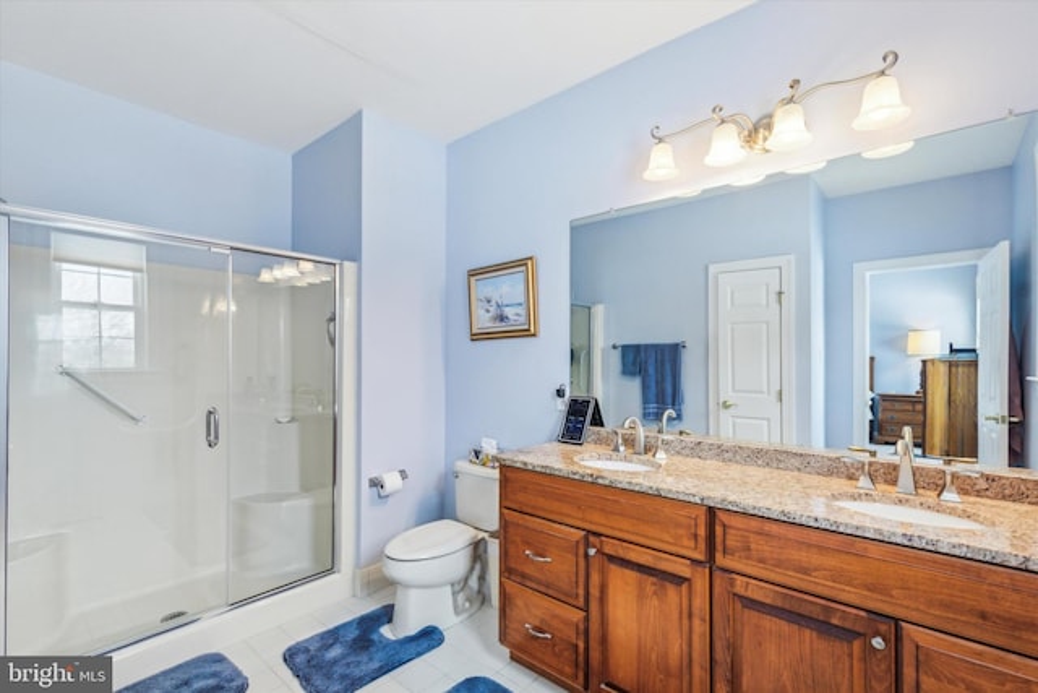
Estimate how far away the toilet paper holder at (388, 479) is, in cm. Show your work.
Opposite edges: (368, 485), (408, 477)
Actual size ≈ 21.3 cm
Size in pixels = √((408 − 368)² + (485 − 477)²) = 41 px
Focal length ≈ 480 px
Distance from the camera = focal length × actual size ÷ size in pixels = 480 × 21.3 ÷ 41 = 249.4 cm
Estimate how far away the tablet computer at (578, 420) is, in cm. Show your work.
Opposite edges: (580, 396), (580, 444)
Actual size ≈ 22.4 cm
Size in pixels = 444 − 396 = 48 px
Distance from the camera = focal length × actual size ÷ size in pixels = 480 × 22.4 ÷ 48 = 224.0 cm
